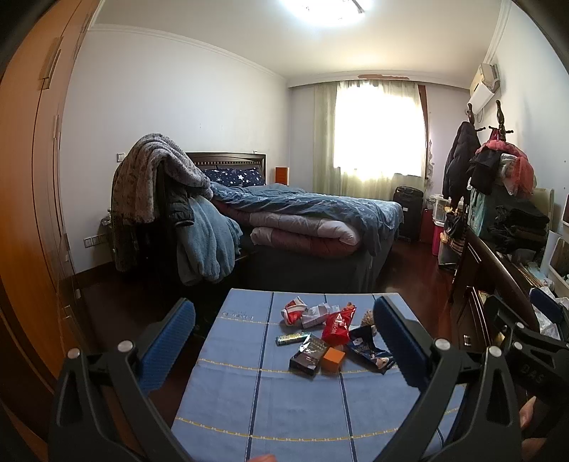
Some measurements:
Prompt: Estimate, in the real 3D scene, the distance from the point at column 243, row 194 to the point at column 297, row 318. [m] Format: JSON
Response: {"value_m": 0.940}

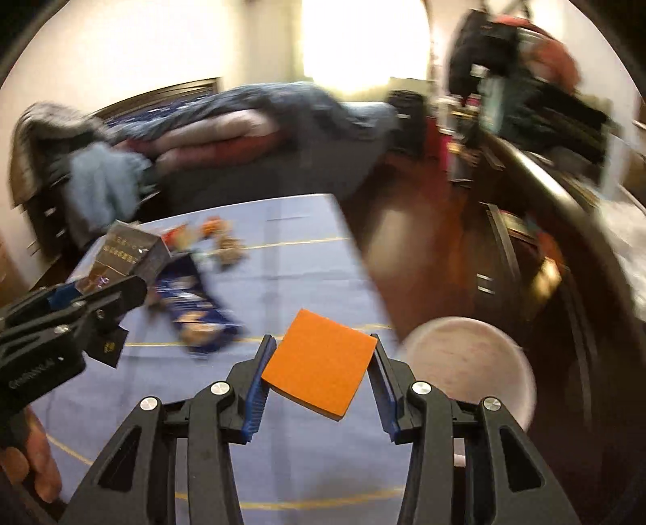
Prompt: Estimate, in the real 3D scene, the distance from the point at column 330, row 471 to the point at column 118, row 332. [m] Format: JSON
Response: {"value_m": 0.171}

